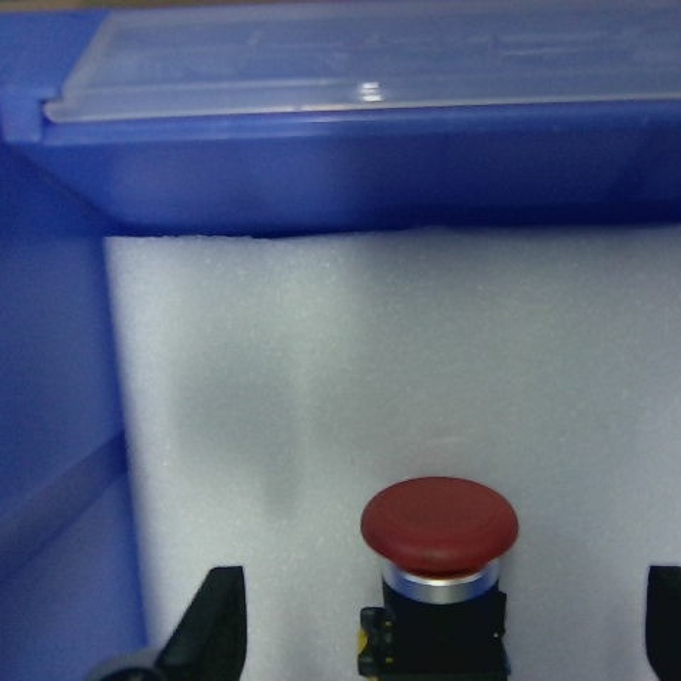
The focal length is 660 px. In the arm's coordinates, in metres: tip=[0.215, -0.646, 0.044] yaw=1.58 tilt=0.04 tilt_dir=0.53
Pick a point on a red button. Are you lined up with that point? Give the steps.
Red button: pixel (440, 529)
Where the gripper would land: (452, 579)
Offset right in the picture ≈ -0.003 m
Offset up in the picture ≈ 0.014 m
Picture right, in the arm's axes = (cos(yaw), sin(yaw)) = (cos(1.58), sin(1.58)) = (-0.009, 1.000)
Picture up, in the arm's axes = (-sin(yaw), cos(yaw)) = (-1.000, -0.009)
Move = offset right × picture right + offset up × picture up = -0.003 × (-0.009, 1.000) + 0.014 × (-1.000, -0.009) = (-0.014, -0.003) m
Goal = tip + move = (0.215, -0.646) + (-0.014, -0.003) = (0.201, -0.649) m
Distance to move = √((-0.014)² + (-0.003)²) = 0.014 m
Lined up (within 0.02 m)? 0.014 < 0.02, so yes
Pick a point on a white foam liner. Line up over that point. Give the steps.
White foam liner: pixel (440, 342)
Where the gripper would land: (452, 579)
Offset right in the picture ≈ 0.000 m
Offset up in the picture ≈ 0.055 m
Picture right, in the arm's axes = (cos(yaw), sin(yaw)) = (cos(1.58), sin(1.58)) = (-0.009, 1.000)
Picture up, in the arm's axes = (-sin(yaw), cos(yaw)) = (-1.000, -0.009)
Move = offset right × picture right + offset up × picture up = 0.000 × (-0.009, 1.000) + 0.055 × (-1.000, -0.009) = (-0.055, 0.000) m
Goal = tip + move = (0.215, -0.646) + (-0.055, 0.000) = (0.160, -0.646) m
Distance to move = √((-0.055)² + 0.000²) = 0.055 m
Lined up to begin with (within 0.02 m)? 0.055 ≥ 0.02, so no
